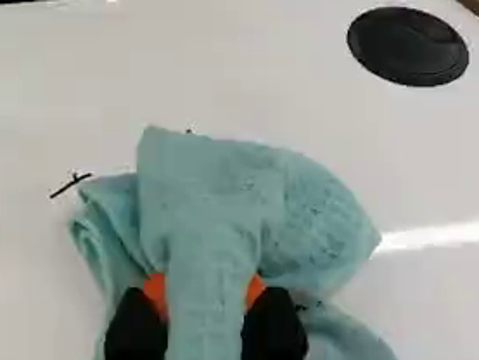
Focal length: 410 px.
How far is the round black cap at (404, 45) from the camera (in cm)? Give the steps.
Actual size ~ 9.1 cm
Endpoints: (347, 31), (468, 61)
Size in the image = sqrt((468 - 347)**2 + (61 - 31)**2) = 125 px
Depth = focal length * actual size / size in the image = 410 * 9.1 / 125 = 29.8 cm
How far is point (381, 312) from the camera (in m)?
0.213
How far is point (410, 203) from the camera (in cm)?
24.5
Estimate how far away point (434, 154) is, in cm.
26.3
